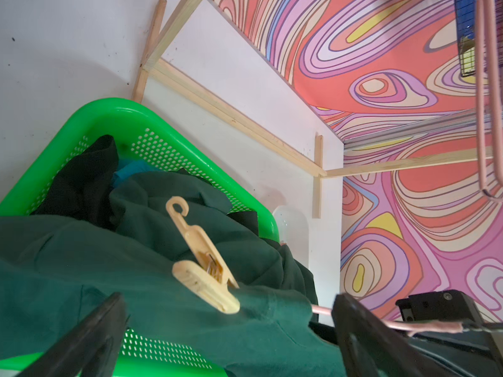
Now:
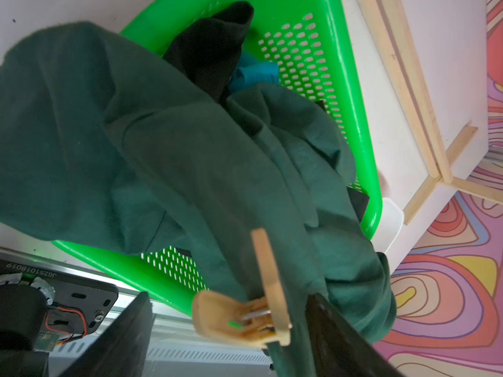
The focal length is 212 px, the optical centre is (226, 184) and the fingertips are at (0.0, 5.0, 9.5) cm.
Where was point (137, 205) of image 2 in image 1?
[59, 306]
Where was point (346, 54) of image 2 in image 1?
[181, 139]
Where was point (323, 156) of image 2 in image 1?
[192, 200]
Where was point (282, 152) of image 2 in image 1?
[155, 213]
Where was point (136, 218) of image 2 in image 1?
[60, 312]
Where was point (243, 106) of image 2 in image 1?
[120, 195]
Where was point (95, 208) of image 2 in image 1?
[5, 322]
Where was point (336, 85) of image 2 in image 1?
[187, 156]
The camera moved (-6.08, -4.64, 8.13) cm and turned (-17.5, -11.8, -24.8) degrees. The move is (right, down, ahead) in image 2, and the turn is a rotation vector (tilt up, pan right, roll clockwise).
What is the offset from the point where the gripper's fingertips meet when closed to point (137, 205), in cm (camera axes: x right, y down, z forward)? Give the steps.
In image 1: (59, 306)
Lens distortion: small, but non-square pixels can throw off triangulation
Estimated depth ≈ 14.0 cm
Right of the camera = (x − centre x) × depth ÷ focal length = (137 − 226) × 14.0 ÷ 212 = -5.9 cm
Down from the camera = (y − centre y) × depth ÷ focal length = (205 − 184) × 14.0 ÷ 212 = 1.4 cm
Offset = (right, down, depth) − fingertips = (-5.9, 1.4, 14.0) − (0.0, 5.0, 9.5) = (-5.9, -3.6, 4.5) cm
Between the fingers? no
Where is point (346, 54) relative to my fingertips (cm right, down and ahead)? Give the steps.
In image 1: (181, 139)
Lens distortion: small
Without the rotation = (181, 139) rotated by (17.5, 11.8, 24.8) degrees = (262, 60)
Disparity in x = 262 − 346 = -84 px
Pixels from centre = 262 − 226 = 36 px
Depth = (focal length × move right − pixels from centre × move ahead) ÷ disparity = (212 × (-6.08) − 36 × 8.13) ÷ (-84) = (-1288.96 − 292.68) ÷ (-84) = -1581.64 ÷ (-84) = 18.8 cm
Right of the camera ≈ 10.7 cm
Down from the camera ≈ -10.9 cm
Offset = (right, down, depth) − fingertips = (10.7, -10.9, 18.8) − (0.0, 5.0, 9.5) = (10.7, -15.9, 9.3) cm
Between the fingers? no
